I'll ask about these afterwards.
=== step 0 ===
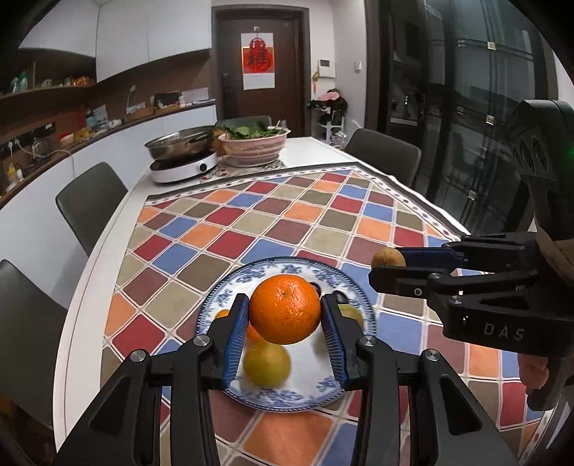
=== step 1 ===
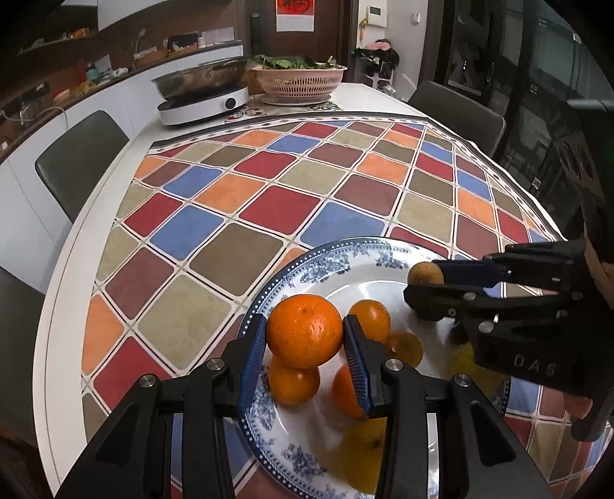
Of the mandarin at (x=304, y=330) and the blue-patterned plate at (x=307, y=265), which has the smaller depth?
The mandarin.
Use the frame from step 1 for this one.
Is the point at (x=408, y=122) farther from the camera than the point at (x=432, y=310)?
Yes.
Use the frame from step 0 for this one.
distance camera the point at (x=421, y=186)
142.1 cm.
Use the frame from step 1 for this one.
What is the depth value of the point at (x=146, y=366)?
14.3 cm.
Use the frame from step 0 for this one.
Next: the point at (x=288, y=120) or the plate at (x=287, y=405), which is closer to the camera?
The plate at (x=287, y=405).
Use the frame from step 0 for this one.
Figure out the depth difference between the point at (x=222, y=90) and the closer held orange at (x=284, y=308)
164.3 cm.
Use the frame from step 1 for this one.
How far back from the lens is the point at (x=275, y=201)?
25.9 cm.
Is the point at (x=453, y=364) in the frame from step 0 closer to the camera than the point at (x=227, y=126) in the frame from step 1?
Yes.
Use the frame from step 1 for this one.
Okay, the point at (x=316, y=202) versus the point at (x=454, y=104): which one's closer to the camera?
The point at (x=316, y=202).
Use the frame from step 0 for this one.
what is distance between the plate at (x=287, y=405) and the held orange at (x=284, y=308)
13.7 cm.
